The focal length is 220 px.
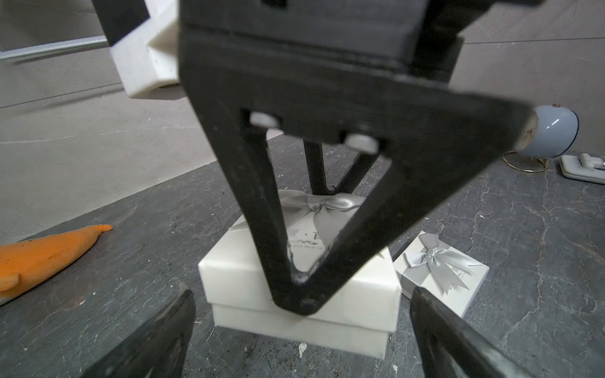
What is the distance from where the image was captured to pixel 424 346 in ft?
0.28

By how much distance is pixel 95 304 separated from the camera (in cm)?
31.1

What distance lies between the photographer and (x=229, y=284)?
8.7cm

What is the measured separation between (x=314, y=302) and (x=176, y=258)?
1.174 feet

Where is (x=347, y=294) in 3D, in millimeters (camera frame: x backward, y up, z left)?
(-80, -35, -16)

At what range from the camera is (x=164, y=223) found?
1.422 ft

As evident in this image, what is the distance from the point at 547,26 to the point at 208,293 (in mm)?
933

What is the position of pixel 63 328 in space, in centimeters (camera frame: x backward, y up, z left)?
(-29.0, -17.0, 31.2)

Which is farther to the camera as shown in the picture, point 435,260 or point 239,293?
point 435,260

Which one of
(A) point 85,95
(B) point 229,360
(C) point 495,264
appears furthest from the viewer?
(A) point 85,95

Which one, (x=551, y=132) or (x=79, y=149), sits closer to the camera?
(x=551, y=132)

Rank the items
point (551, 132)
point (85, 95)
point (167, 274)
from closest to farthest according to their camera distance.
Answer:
point (167, 274), point (551, 132), point (85, 95)

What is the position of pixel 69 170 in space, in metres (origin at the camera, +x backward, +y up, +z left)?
(-0.480, 0.039, 0.516)

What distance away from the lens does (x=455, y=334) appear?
6.7 centimetres

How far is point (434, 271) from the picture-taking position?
0.24 metres

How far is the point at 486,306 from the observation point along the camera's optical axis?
9.52 inches

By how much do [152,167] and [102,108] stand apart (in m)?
0.16

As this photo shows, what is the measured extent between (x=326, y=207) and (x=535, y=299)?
287mm

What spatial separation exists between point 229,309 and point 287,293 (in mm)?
34

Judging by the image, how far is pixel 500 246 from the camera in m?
0.29

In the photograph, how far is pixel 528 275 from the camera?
26.0 centimetres

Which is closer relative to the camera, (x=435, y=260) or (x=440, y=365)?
(x=440, y=365)

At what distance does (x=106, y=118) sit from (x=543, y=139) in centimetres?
87.6
